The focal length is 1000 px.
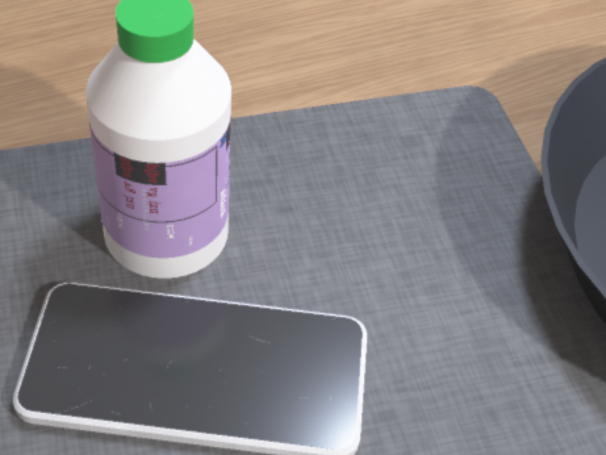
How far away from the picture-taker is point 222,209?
454 mm

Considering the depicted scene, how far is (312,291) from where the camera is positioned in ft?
1.524

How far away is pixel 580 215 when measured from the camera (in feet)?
1.647

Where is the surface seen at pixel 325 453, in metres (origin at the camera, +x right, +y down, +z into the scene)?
(0.009, 0.091, 0.403)

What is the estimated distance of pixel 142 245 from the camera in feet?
1.463

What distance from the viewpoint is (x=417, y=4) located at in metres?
0.612

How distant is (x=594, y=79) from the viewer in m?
0.513

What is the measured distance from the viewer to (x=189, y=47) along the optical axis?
390 mm

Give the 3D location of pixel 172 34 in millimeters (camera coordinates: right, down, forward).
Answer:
(-49, -73, 376)

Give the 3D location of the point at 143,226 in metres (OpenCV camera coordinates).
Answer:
(-0.070, 0.000, 0.436)

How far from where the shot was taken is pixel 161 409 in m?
0.409

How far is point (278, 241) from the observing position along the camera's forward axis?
48.2cm
